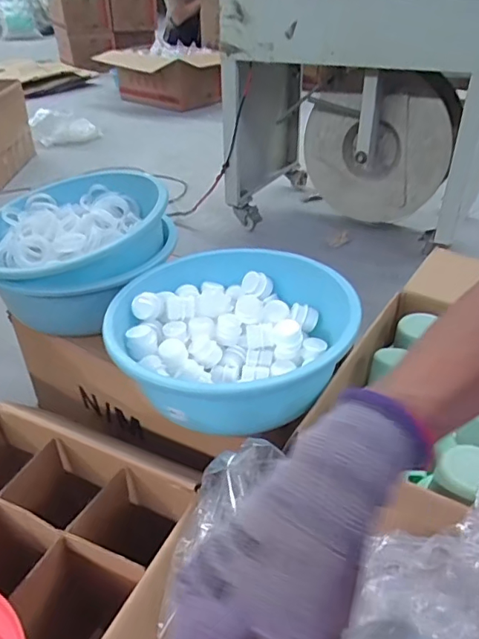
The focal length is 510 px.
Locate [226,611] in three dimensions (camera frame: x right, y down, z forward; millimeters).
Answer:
(-5, 107, 184)

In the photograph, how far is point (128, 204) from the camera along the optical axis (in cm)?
102.2

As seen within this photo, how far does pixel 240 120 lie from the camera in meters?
1.72

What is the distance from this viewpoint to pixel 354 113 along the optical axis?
1.58 meters

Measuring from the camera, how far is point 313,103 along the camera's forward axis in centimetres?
168.8

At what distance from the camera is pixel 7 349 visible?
4.435 feet

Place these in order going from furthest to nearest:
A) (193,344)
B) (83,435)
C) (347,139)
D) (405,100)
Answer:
(347,139), (405,100), (193,344), (83,435)

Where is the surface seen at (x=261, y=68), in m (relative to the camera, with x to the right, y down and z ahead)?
(0.064, -0.753, 1.561)

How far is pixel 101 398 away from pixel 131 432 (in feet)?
0.26

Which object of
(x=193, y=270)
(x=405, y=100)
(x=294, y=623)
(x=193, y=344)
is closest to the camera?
(x=294, y=623)

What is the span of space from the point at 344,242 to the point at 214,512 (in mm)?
1270

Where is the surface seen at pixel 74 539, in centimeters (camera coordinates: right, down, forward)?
(-19.5, 25.9, 59.2)

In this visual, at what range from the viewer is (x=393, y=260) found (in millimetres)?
1579

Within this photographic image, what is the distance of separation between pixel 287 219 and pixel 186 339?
1246 mm

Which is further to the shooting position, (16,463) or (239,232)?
(239,232)

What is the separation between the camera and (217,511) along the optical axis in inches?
21.95

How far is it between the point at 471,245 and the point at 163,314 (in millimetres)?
1377

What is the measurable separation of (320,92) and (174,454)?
1252mm

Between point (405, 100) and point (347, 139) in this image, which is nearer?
point (405, 100)

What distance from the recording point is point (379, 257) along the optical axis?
1594mm

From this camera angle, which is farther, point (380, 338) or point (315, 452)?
point (380, 338)

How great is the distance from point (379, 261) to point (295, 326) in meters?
0.89

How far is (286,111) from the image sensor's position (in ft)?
5.72
